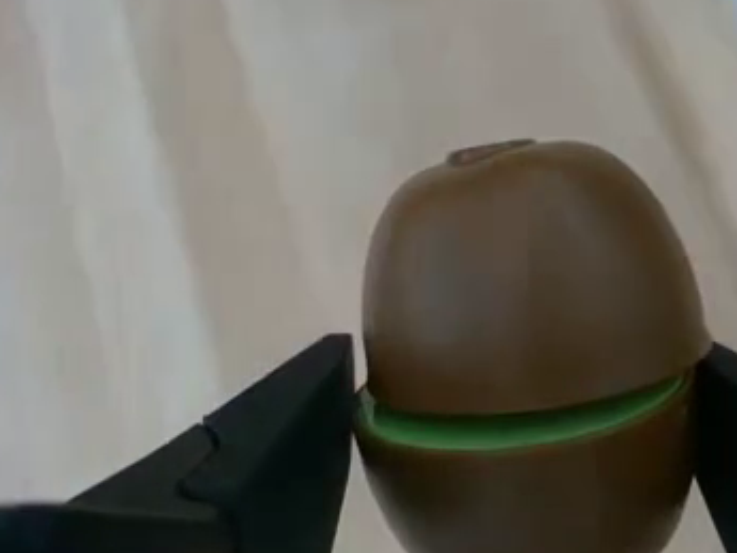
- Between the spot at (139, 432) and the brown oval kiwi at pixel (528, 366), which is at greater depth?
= spot at (139, 432)
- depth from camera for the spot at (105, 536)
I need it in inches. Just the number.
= 1.8
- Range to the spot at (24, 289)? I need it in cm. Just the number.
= 31.9
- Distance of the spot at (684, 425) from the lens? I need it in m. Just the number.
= 0.091
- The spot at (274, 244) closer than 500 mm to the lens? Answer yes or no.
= Yes.
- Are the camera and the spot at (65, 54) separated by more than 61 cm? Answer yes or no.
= No.
